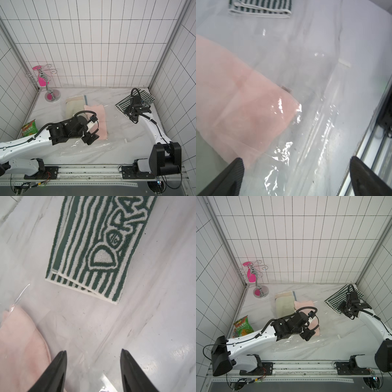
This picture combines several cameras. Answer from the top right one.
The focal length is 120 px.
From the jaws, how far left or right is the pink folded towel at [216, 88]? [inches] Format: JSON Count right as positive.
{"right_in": -6.3}

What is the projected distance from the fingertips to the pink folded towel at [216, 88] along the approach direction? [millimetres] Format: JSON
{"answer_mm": 176}

